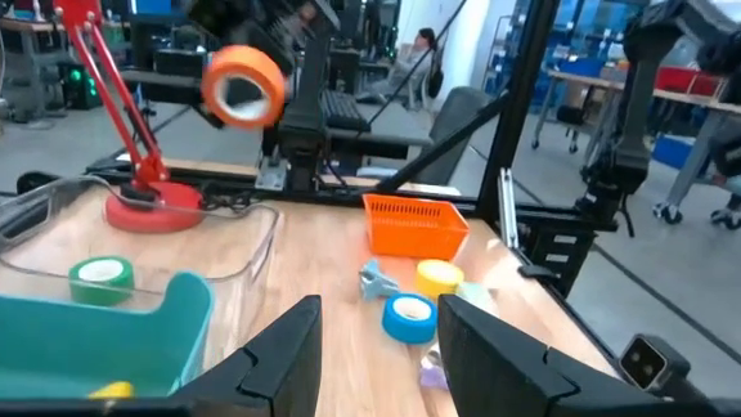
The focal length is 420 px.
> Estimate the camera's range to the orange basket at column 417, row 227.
approx. 610 millimetres
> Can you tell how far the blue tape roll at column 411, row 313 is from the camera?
approx. 463 millimetres
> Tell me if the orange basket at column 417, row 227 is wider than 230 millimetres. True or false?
false
